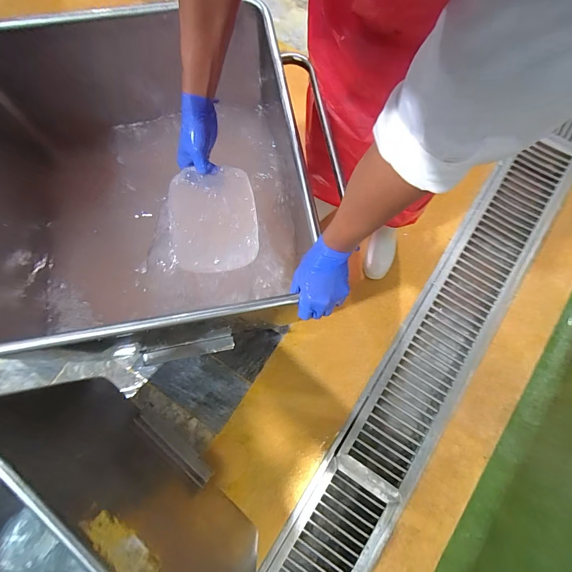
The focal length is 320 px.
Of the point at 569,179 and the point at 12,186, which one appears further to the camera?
the point at 569,179

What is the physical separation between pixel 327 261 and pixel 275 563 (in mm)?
1095

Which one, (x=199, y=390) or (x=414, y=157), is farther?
(x=199, y=390)

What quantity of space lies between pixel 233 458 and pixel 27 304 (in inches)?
30.72

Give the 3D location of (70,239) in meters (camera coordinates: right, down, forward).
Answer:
(-0.624, -0.135, 0.938)

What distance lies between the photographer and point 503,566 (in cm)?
91.7

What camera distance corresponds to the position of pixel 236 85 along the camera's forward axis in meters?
0.914

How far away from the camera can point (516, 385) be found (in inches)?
45.83

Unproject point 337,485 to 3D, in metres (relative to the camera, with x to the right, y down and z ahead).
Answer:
(0.190, 0.736, 1.195)

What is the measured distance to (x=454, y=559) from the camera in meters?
1.057

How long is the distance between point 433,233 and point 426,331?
0.387 meters

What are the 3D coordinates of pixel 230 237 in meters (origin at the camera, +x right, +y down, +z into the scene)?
(-0.093, -0.082, 0.546)

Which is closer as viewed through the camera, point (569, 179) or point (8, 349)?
point (8, 349)

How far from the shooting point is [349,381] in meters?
1.171

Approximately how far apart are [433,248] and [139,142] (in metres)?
1.084

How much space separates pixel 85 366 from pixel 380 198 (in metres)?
1.223

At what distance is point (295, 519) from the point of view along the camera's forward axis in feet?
3.586

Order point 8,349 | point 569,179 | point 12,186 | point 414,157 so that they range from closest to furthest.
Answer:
point 414,157, point 8,349, point 12,186, point 569,179

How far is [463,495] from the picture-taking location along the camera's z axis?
3.635ft

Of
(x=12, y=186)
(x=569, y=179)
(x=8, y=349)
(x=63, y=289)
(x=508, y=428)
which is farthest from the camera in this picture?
(x=569, y=179)

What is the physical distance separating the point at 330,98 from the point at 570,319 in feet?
3.956

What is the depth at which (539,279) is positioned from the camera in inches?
50.16

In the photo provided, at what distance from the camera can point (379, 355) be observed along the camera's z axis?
119.5 centimetres
